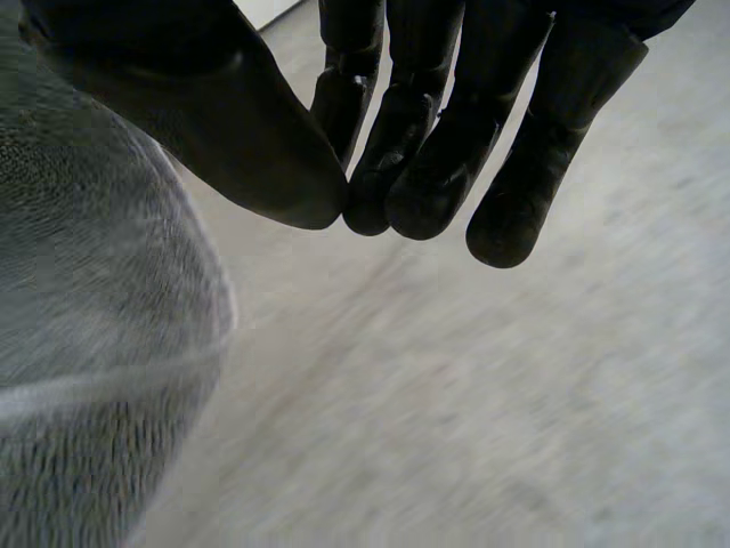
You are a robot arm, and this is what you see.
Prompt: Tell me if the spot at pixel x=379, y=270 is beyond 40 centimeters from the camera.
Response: Yes

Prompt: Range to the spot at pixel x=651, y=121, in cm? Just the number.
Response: 72.4

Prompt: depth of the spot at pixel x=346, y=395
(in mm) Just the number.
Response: 555

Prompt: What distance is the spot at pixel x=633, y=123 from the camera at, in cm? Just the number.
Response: 72.7

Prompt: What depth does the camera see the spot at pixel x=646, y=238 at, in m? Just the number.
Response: 0.624

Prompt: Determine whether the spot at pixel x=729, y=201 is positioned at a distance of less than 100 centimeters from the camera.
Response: Yes

